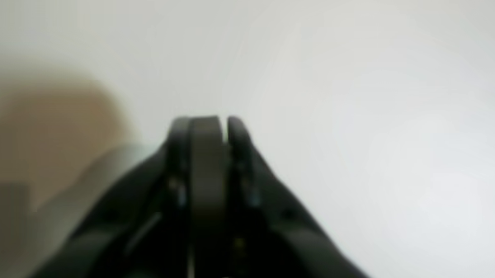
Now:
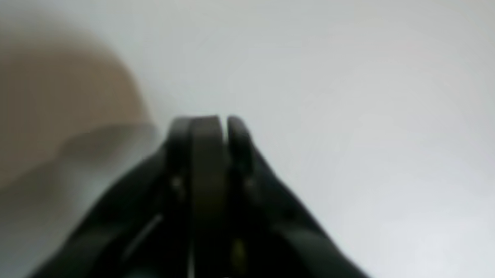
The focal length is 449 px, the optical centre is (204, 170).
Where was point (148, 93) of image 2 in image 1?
out of view
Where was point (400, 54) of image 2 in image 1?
[107, 1]
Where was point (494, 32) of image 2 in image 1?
out of view
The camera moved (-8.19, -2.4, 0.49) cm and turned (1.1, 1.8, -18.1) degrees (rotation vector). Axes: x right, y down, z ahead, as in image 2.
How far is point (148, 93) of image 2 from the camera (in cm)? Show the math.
Same point in image 1: out of view, so can't triangulate
Depth by eye ≈ 14.7 cm
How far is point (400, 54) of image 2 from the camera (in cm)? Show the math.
Same point in image 1: (107, 1)
Lens distortion: small
With the camera's turn undone = (107, 1) rotated by (-1.1, -1.8, 18.1) degrees = (149, -14)
Disparity in x = 149 - 400 = -251 px
Pixels from centre = 149 - 204 = -55 px
Depth = (focal length * move right - pixels from centre * move ahead) / disparity = (449 * (-8.19) - (-55) * 0.49) / (-251) = (-3677.31 - (-26.95)) / (-251) = -3650.36 / (-251) = 14.5 cm
